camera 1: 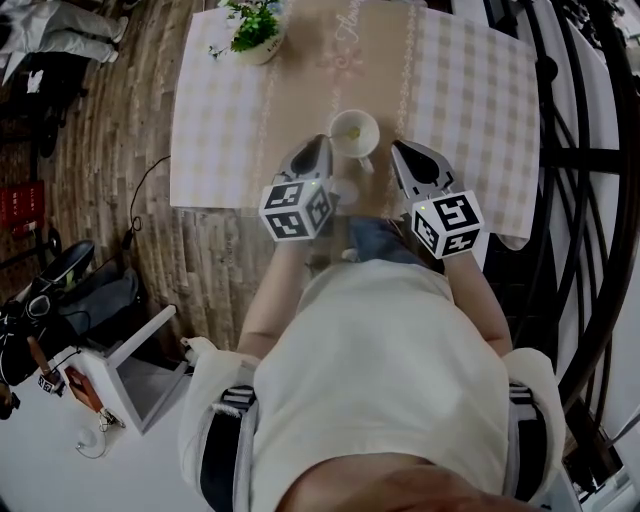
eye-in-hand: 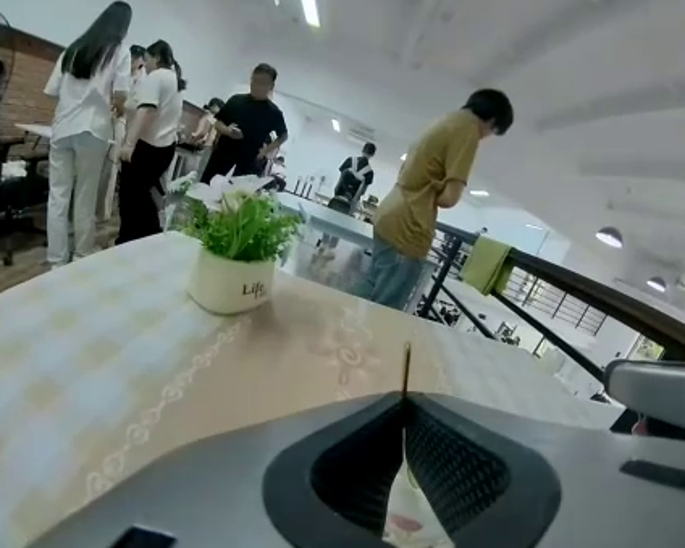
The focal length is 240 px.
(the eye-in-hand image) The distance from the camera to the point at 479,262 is 103.2 centimeters.
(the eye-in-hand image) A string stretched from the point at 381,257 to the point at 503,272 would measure 53.9 centimeters.
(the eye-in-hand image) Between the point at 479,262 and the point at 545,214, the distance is 378.8 centimeters.
